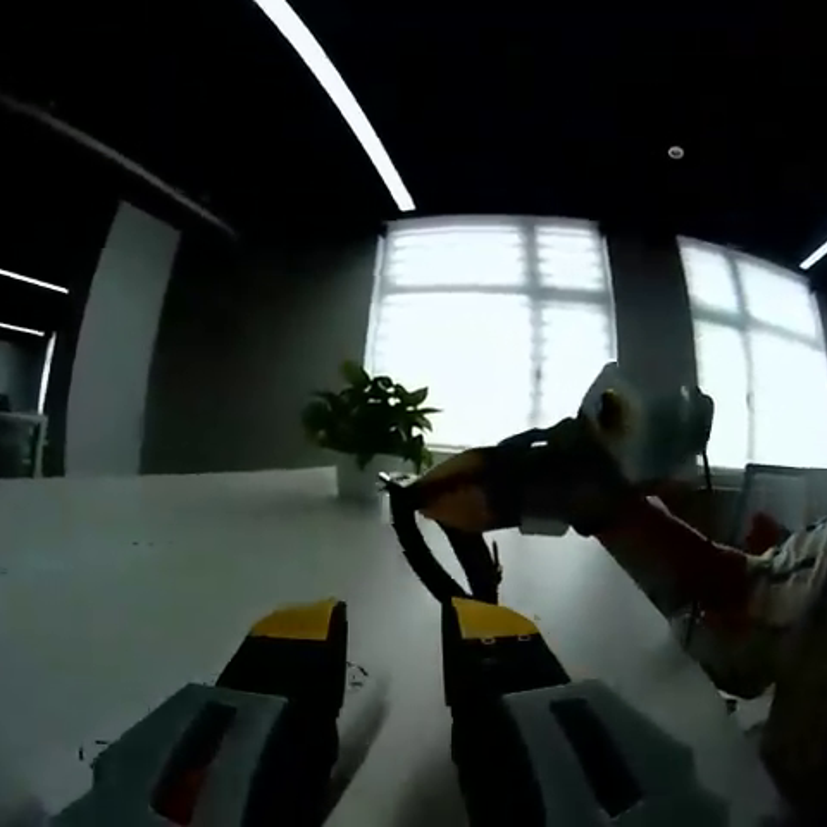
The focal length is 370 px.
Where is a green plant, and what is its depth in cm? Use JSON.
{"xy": [371, 417], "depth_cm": 92.7}
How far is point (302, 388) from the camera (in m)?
2.580
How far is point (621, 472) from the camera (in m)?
0.195
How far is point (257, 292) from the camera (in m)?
2.753
